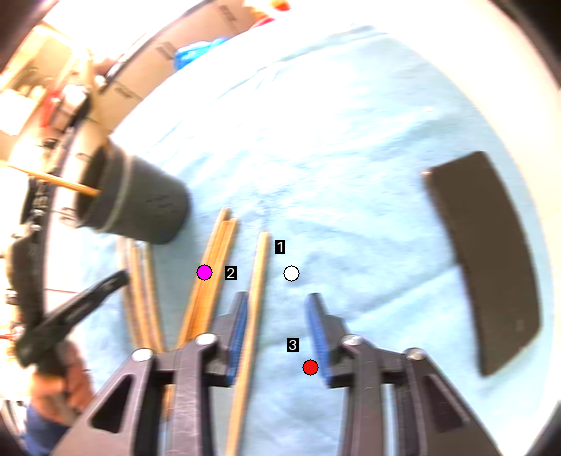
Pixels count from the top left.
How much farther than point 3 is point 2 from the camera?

approx. 1.7 inches

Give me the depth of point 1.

approx. 6.0 inches

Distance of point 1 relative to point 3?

approx. 2.7 inches

